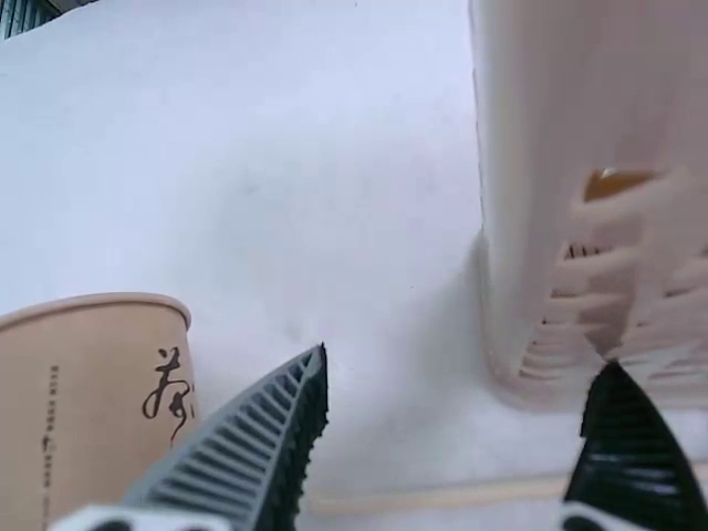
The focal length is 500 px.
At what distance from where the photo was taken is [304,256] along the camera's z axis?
0.681 ft

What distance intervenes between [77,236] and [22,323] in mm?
118

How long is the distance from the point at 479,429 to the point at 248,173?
0.488 feet

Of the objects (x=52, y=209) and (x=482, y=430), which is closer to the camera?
(x=482, y=430)

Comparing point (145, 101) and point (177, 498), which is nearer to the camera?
point (177, 498)

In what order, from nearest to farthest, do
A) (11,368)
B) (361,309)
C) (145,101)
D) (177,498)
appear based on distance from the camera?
(177,498), (11,368), (361,309), (145,101)

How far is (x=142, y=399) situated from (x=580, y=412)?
0.13 meters

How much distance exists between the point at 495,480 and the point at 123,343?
121 mm

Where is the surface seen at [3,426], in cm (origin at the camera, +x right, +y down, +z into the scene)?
(-9.0, 4.1, 12.8)

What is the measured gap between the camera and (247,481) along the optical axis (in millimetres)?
82

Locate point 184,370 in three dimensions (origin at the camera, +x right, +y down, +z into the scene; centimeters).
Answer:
(-5.4, 3.3, 16.1)

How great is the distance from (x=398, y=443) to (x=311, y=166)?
12.4 centimetres

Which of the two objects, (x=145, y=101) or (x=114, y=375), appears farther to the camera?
(x=145, y=101)

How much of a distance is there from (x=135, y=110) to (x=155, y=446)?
0.640 ft

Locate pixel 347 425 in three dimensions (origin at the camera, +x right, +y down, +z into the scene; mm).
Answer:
(-2, 56, 176)

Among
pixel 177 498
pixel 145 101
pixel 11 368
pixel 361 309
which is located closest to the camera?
pixel 177 498

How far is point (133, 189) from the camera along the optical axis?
0.806ft

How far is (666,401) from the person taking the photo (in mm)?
149

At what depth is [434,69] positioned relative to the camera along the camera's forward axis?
0.23 m

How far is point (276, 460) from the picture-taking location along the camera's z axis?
87 millimetres

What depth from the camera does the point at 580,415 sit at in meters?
0.16

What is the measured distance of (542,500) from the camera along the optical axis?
0.15 meters

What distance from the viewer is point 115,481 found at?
0.13 m
